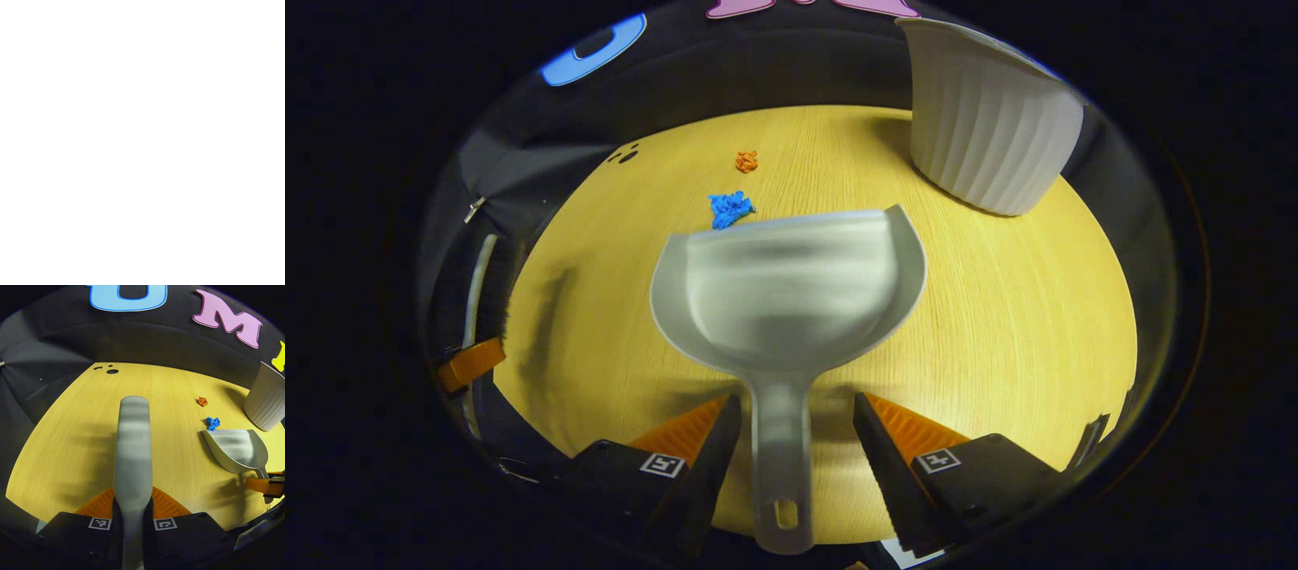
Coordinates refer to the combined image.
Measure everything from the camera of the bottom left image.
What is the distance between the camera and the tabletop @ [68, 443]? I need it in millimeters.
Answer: roughly 250 millimeters
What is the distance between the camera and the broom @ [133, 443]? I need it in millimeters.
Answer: roughly 122 millimeters
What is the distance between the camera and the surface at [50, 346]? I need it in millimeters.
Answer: roughly 371 millimeters
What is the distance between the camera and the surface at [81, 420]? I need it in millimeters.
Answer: roughly 299 millimeters
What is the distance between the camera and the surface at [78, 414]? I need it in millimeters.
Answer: roughly 314 millimeters
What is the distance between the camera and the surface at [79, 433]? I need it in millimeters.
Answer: roughly 272 millimeters
